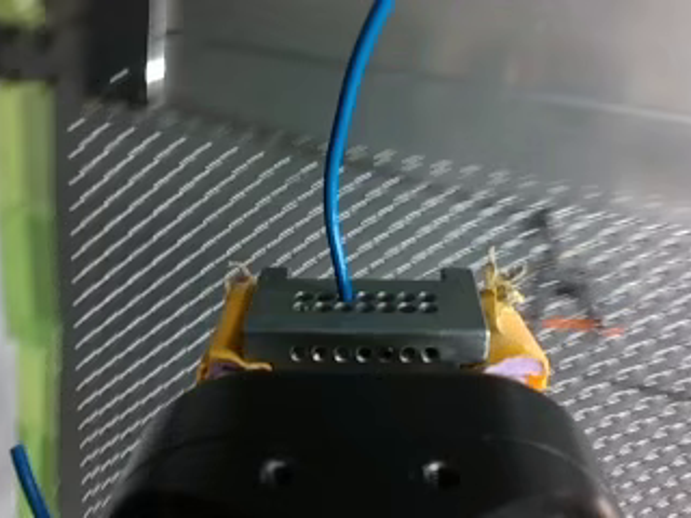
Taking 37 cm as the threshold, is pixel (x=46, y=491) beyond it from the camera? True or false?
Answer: True
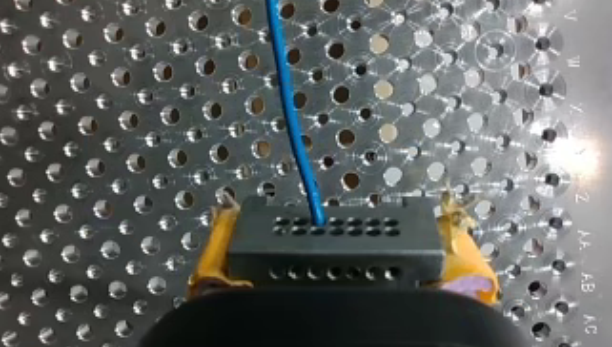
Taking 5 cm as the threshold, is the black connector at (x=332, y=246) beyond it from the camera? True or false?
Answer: True
